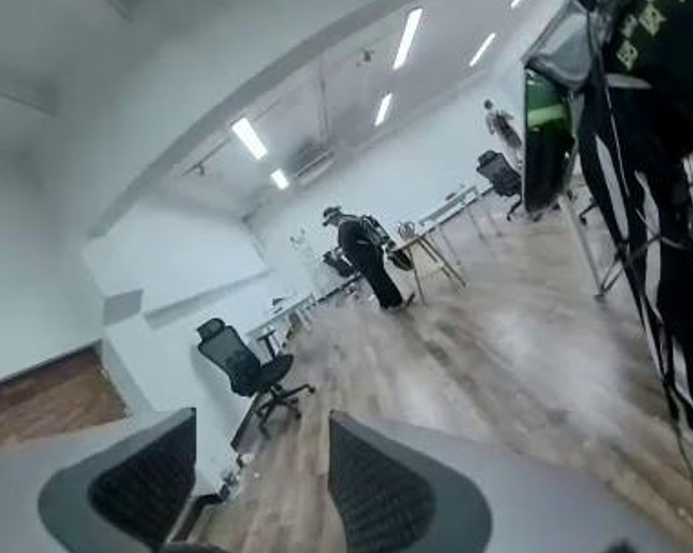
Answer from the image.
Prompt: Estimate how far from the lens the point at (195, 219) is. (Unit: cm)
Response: 393.1 centimeters

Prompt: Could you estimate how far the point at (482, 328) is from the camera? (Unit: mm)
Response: 2137 millimeters

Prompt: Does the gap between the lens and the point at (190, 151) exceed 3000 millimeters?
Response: nope

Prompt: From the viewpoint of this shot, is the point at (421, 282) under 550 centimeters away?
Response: yep

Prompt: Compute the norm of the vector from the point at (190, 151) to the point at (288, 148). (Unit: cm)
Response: 421.9 centimeters

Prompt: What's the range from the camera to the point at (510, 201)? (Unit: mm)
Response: 5007 millimeters

